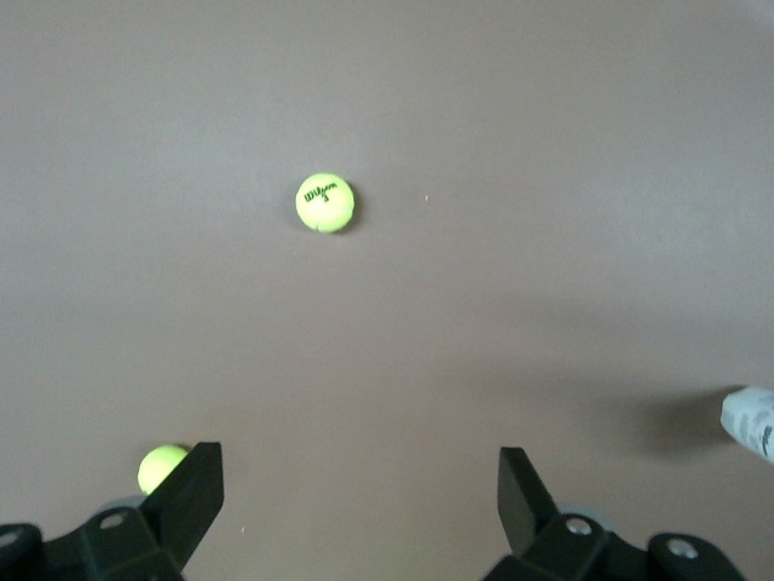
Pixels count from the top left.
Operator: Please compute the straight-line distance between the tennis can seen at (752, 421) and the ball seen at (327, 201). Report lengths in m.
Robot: Roughly 0.551 m
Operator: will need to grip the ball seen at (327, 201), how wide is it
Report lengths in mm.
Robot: Roughly 69 mm
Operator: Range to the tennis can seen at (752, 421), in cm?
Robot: Roughly 53.5 cm
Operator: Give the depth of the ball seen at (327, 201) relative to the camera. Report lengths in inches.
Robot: Roughly 21.0 in
